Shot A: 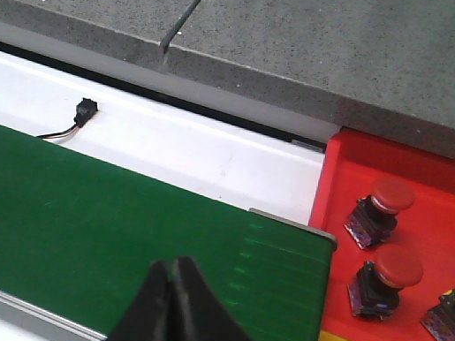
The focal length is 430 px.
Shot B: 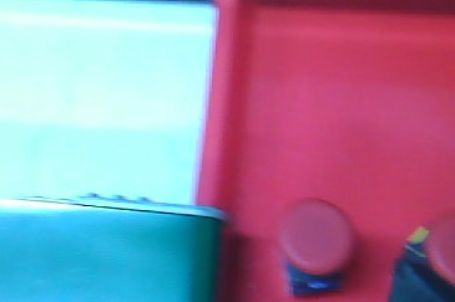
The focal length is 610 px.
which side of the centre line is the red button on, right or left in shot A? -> Right.
